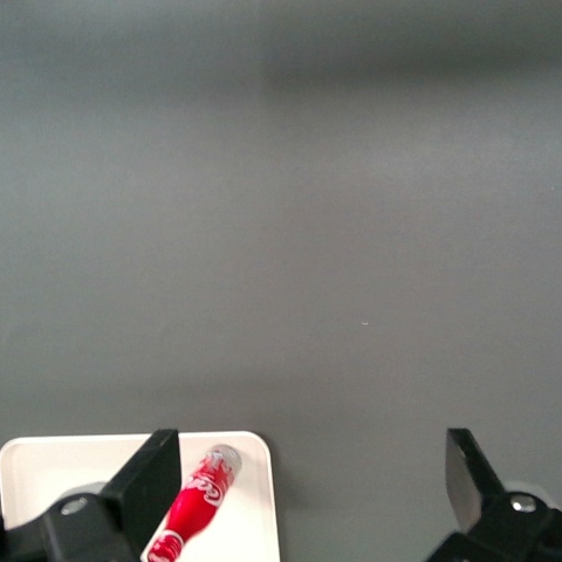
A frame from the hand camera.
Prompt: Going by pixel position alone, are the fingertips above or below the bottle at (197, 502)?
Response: above

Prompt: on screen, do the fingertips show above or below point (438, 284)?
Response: below

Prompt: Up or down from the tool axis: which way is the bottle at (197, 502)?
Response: down

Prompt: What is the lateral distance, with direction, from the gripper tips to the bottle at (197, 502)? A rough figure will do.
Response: left: 5 in

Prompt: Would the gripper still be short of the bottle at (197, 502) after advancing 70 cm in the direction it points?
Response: no

